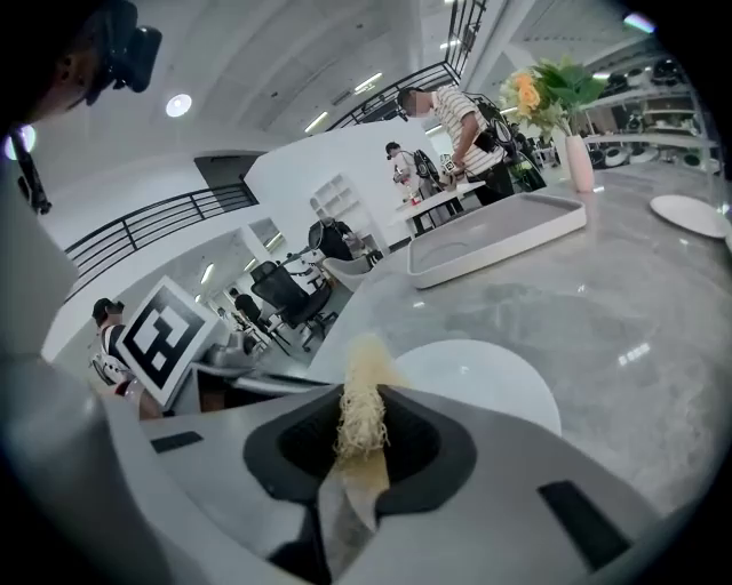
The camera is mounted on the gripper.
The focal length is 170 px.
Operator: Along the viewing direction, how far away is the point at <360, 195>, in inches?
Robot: 118.6 inches
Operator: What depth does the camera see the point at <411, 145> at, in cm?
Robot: 239.7 centimetres
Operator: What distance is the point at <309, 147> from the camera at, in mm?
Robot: 2716 millimetres
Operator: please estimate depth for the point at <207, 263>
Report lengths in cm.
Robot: 322.3 centimetres
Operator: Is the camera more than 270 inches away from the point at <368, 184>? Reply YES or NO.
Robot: NO
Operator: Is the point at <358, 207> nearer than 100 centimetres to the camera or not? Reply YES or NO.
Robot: NO
